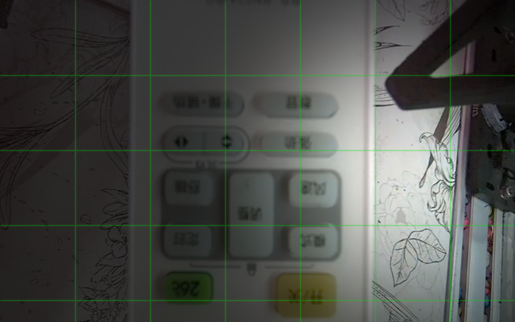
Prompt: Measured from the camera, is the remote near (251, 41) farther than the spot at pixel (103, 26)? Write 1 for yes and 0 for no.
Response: 0

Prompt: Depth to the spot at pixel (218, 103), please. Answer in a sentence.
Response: It's about 8.2 cm away.

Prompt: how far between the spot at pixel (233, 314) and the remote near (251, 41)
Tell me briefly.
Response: Approximately 5.5 cm.

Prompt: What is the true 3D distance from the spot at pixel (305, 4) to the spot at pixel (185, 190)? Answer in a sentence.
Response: They're about 4.6 cm apart.

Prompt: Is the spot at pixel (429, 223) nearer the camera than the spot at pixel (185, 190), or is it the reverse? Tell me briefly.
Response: The spot at pixel (185, 190), by the look of it.

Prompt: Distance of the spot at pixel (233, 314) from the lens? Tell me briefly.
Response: 7.6 cm or so.

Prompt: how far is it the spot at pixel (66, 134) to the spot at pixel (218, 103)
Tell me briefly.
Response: About 18.9 cm, straight-line.

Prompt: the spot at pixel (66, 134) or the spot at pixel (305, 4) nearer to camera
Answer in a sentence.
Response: The spot at pixel (305, 4) is the nearer one.

